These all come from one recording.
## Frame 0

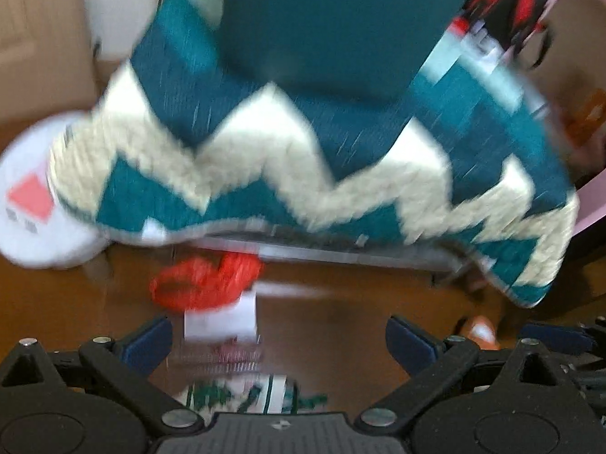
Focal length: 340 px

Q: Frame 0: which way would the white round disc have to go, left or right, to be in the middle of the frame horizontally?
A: right
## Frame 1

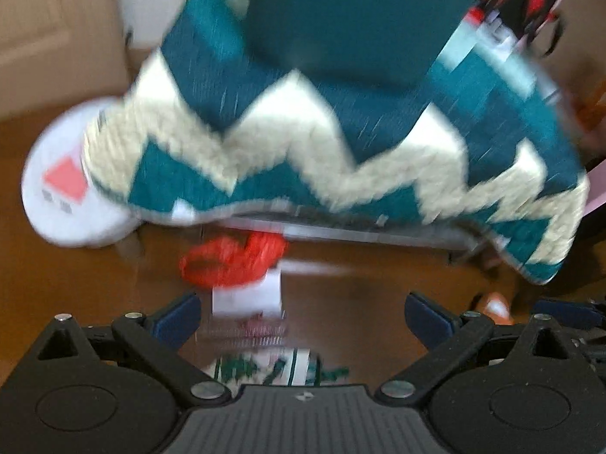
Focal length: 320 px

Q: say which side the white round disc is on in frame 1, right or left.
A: left
